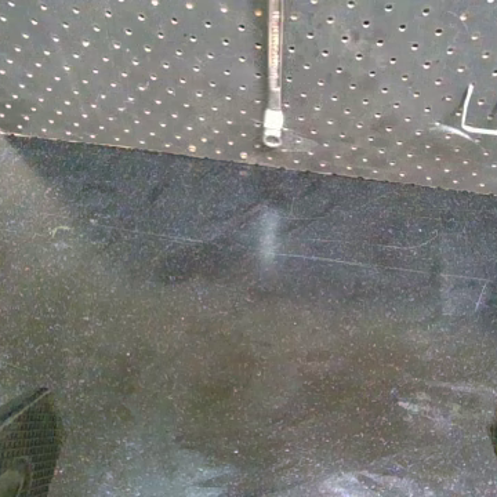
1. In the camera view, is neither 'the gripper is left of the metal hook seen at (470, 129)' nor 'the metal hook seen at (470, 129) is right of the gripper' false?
Yes
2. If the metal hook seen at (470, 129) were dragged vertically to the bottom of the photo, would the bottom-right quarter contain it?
Yes
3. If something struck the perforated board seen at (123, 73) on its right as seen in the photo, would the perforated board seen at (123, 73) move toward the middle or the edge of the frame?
The edge
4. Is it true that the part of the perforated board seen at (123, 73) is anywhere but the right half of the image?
Yes
